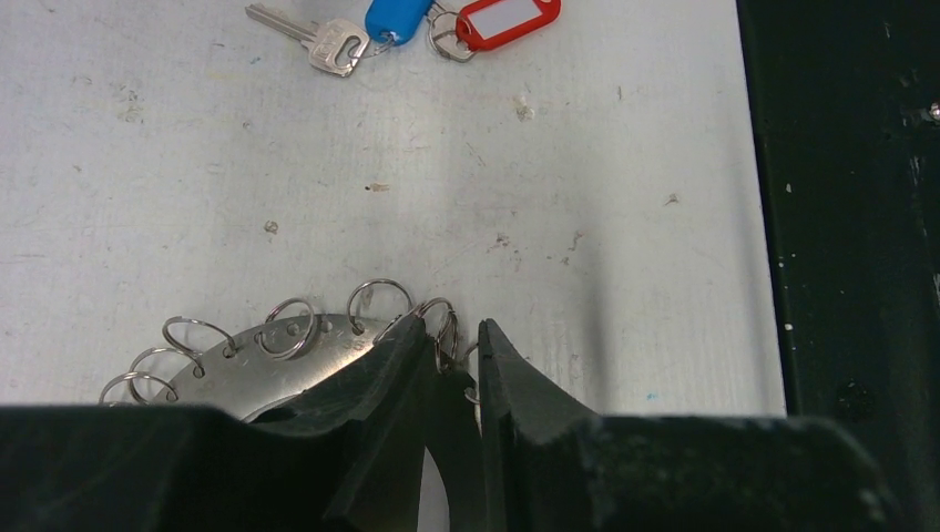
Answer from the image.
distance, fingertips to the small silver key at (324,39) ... 13.4 cm
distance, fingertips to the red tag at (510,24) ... 13.3 cm
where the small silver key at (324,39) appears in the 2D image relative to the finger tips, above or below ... above
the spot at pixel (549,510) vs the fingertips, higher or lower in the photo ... lower
